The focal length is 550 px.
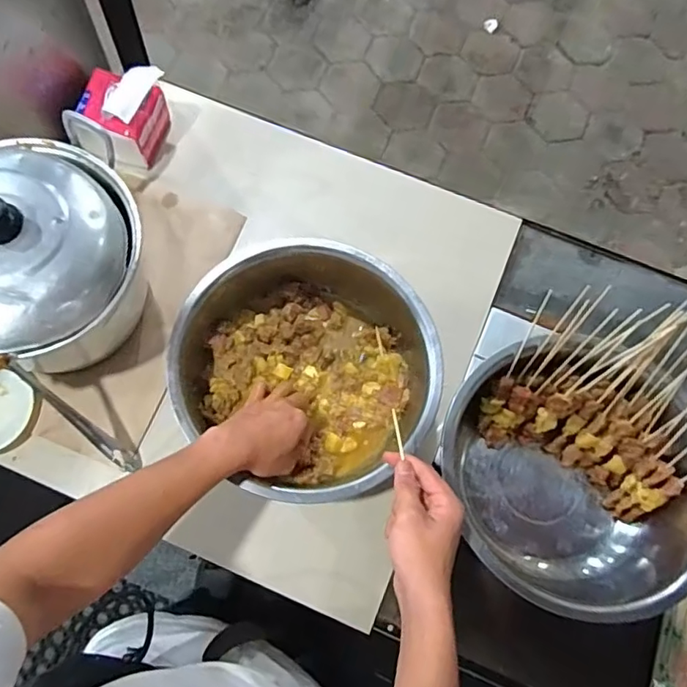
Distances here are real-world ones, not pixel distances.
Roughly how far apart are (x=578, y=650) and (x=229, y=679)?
456mm

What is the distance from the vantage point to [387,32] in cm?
214.4

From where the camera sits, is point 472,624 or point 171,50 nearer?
point 472,624

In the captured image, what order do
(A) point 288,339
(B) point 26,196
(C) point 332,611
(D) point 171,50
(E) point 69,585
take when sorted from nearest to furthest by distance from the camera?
(E) point 69,585, (B) point 26,196, (C) point 332,611, (A) point 288,339, (D) point 171,50

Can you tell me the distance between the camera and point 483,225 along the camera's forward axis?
2.679ft

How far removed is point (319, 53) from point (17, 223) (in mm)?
1833

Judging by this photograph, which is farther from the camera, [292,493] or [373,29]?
[373,29]

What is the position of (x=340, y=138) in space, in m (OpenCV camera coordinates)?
(-0.016, -0.716, 1.988)

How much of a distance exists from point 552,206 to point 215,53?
132.6cm

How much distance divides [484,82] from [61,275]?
2003 mm

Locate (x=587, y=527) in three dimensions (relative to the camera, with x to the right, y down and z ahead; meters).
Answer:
(0.294, 0.225, 0.670)

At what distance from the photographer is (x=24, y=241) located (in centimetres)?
53.3

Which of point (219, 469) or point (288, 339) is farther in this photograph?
point (288, 339)

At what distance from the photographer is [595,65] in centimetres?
217.4

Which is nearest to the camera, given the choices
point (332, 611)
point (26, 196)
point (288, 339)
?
point (26, 196)

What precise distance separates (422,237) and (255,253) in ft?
0.889

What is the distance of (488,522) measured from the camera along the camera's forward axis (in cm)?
66.1

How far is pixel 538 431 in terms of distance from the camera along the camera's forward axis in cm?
68.7

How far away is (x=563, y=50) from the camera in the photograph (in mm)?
2184

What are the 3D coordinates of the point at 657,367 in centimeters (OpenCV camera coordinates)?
(34.8, 2.9, 63.6)

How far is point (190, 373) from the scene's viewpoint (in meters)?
0.629

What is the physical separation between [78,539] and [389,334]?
43.0 centimetres

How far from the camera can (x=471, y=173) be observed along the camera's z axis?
1.978 metres
